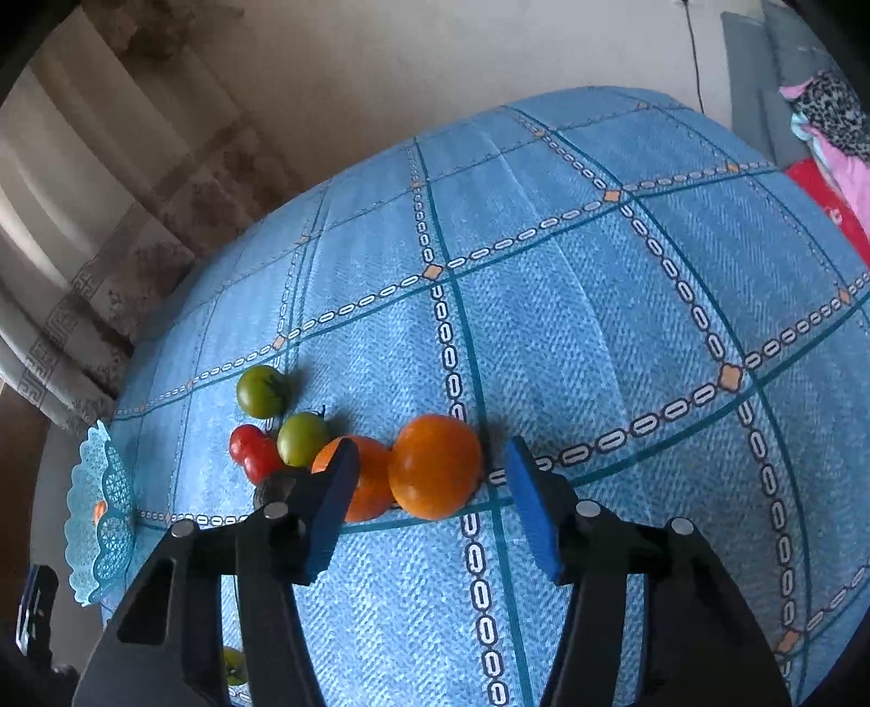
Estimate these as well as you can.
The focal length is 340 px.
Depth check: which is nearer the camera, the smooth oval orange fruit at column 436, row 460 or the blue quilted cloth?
The smooth oval orange fruit
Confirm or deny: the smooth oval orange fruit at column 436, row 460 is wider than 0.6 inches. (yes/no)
Yes
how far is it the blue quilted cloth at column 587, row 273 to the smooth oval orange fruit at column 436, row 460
5 inches
